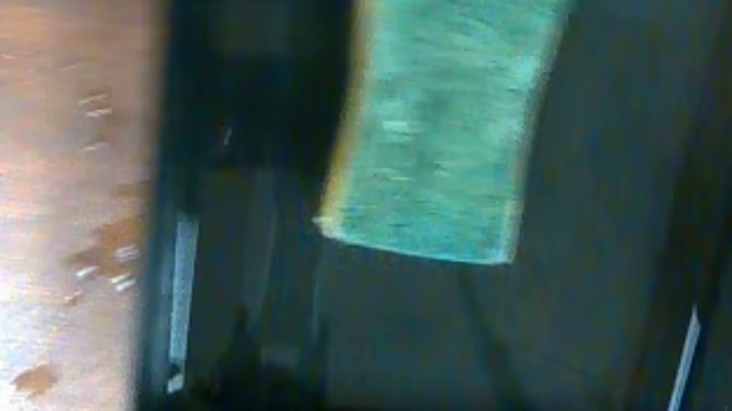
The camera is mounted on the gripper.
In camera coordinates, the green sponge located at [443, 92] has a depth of 217 mm.
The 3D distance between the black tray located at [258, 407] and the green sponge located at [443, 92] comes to 131 mm.
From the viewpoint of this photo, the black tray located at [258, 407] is 271 mm away.
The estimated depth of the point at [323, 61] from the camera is 238 mm.
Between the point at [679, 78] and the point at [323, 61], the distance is 116 mm.
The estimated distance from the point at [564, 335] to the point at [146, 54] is 170 mm.
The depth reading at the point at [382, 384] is 270 mm.
